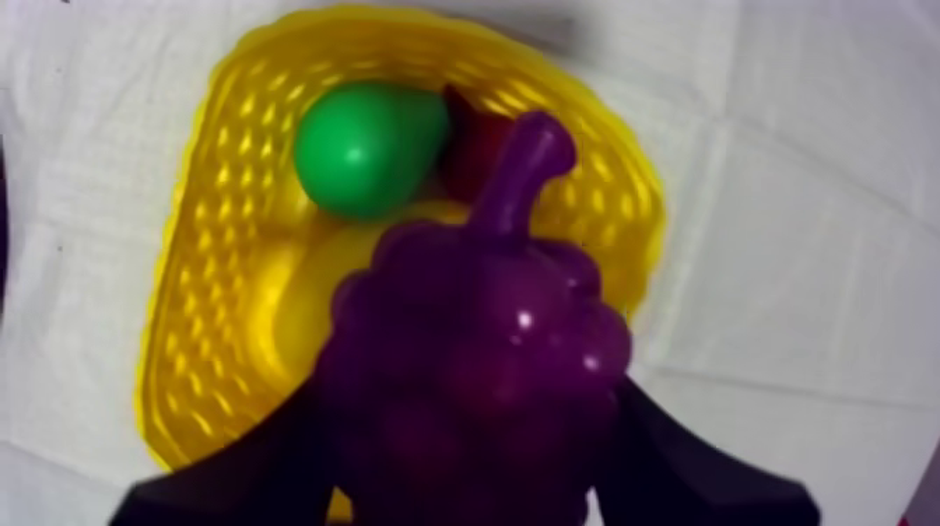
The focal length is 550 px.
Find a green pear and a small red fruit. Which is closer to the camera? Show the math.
Green pear: pixel (367, 146), depth ≈ 21.7 cm
Small red fruit: pixel (473, 139), depth ≈ 24.7 cm
Comparison: 21.7 < 24.7
Answer: green pear
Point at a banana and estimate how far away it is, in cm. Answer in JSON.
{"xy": [294, 308], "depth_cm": 26.2}
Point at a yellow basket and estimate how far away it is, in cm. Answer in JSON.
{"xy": [210, 266], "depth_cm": 20.8}
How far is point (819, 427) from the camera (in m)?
0.39
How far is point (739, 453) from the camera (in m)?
0.38
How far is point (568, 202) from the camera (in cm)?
24.5
